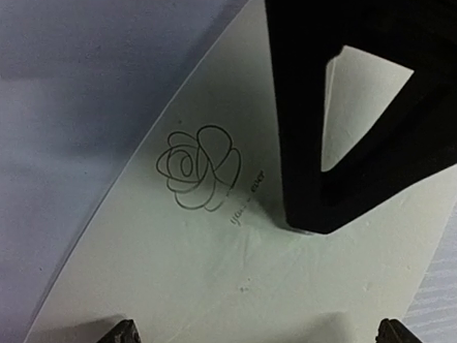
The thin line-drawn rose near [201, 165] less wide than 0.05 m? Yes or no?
Yes
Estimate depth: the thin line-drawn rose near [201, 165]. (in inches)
About 4.1 in
